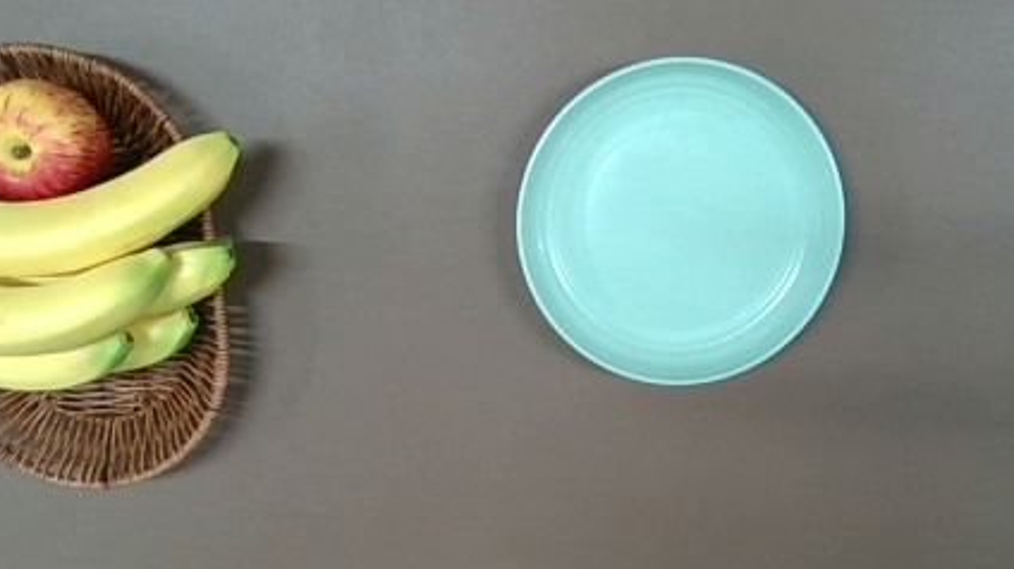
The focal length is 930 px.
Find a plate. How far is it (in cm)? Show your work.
Pixel: (685, 218)
Endpoints: (517, 222), (845, 222)
Span in pixels = 845 - 517 = 328 px
Physical span ≈ 19.9 cm
Distance = focal length * physical span / span in pixels = 930 * 19.9 / 328 = 56.4 cm
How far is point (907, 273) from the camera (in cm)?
58.9
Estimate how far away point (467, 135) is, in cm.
57.5
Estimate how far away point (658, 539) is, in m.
0.639
